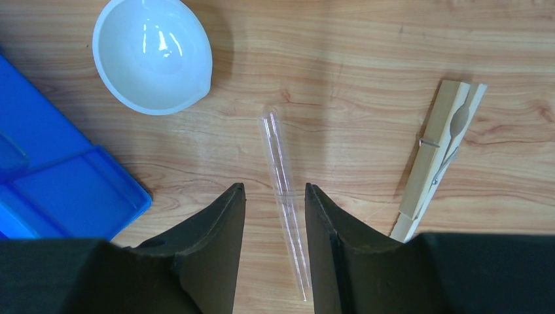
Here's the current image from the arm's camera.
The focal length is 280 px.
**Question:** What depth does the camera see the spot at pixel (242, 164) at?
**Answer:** Approx. 19.4 centimeters.

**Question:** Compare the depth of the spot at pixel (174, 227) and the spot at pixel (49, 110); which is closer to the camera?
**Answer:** The spot at pixel (174, 227).

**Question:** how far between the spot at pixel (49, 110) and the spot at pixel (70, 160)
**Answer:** Approx. 4.0 centimeters.

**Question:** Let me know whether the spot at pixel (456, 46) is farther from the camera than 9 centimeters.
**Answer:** Yes.

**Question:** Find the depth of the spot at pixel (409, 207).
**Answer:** Approx. 18.3 centimeters.

